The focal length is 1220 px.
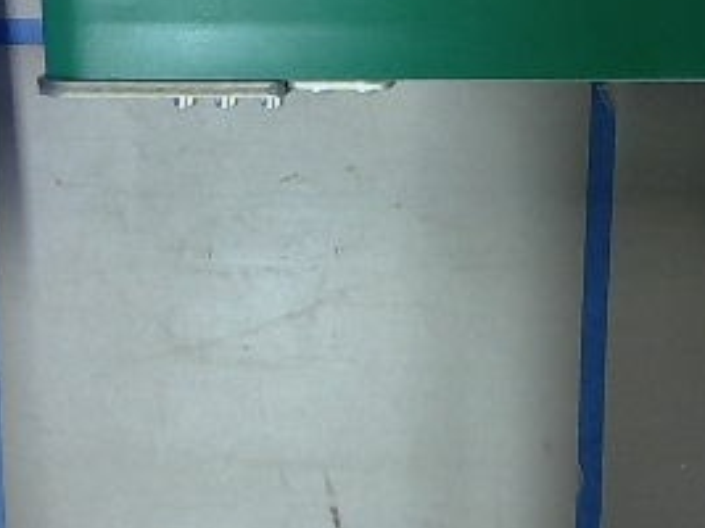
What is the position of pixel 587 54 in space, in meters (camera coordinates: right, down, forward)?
(0.076, -0.068, 0.387)

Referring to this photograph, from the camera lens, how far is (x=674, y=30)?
15.01 inches

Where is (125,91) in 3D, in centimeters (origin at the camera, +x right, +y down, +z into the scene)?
(-7.4, -5.7, 40.9)

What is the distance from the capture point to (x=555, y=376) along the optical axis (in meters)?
0.490

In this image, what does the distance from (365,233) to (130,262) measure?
0.306ft

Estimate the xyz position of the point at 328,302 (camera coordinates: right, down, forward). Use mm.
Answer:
(-9, 15, 492)

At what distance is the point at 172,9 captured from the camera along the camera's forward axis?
0.399 meters

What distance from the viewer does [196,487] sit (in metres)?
0.521

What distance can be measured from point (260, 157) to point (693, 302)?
179 millimetres

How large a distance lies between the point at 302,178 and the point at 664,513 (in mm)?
200

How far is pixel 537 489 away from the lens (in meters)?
0.504

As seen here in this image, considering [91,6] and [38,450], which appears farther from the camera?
[38,450]

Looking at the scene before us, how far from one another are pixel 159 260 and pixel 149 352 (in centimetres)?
3.9

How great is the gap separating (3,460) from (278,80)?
0.220 m

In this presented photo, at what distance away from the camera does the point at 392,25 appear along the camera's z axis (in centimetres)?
39.2

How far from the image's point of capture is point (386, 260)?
0.485 m

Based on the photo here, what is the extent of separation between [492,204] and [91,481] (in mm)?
200

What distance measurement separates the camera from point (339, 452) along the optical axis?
0.510 meters

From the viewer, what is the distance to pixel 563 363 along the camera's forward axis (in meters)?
0.488

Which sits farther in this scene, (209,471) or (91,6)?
(209,471)
